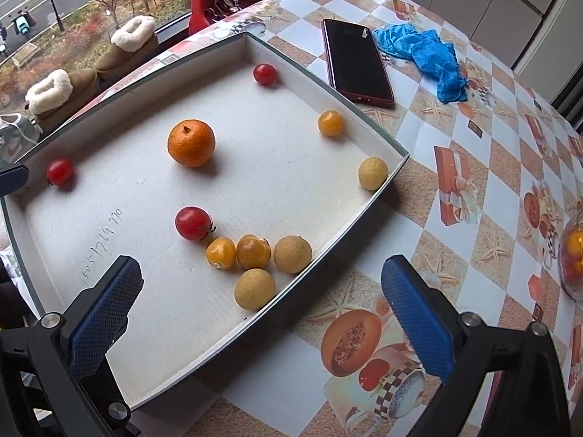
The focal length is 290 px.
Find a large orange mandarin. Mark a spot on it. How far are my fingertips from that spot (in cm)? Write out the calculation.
Where the fingertips would meet: pixel (262, 256), depth ≈ 12.9 cm
Large orange mandarin: pixel (190, 145), depth ≈ 20.6 cm
Forward = object depth − fingertip depth = 20.6 − 12.9 = 7.7 cm
Right of the fingertips ≈ -5.2 cm
Down from the fingertips ≈ -6.0 cm
Total distance = √(forward² + right² + down²) = √(7.7² + (-5.2)² + (-6.0)²) = 11.1 cm
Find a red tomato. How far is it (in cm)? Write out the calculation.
Position in the image: (193, 223)
Edges: (181, 209), (205, 237)
Size in pixels = √((205 − 181)² + (237 − 209)²) = 37 px
Physical size ≈ 2.5 cm
Depth = focal length × physical size ÷ size in pixels = 290 × 2.5 ÷ 37 = 19.6 cm
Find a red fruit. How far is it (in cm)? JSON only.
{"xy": [61, 170], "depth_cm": 19.8}
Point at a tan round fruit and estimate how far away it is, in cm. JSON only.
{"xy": [255, 286], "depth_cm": 16.9}
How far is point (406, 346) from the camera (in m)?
0.172
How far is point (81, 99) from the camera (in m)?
0.717
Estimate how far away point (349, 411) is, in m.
0.146
